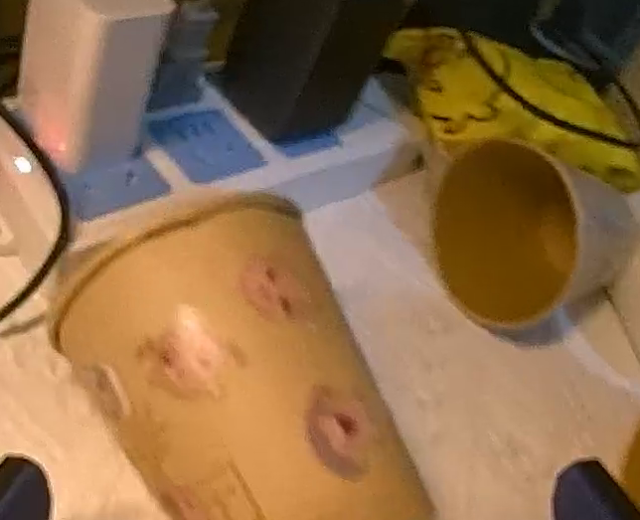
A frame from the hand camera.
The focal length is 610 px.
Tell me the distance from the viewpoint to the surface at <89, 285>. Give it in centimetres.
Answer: about 12.4 cm
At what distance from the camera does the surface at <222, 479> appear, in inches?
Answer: about 4.5 in
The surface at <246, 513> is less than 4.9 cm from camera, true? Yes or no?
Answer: no
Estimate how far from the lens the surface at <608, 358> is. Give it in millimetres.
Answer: about 267 mm
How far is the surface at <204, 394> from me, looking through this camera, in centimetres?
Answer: about 11.6 cm
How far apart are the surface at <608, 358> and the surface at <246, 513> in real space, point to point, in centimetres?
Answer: about 21.8 cm
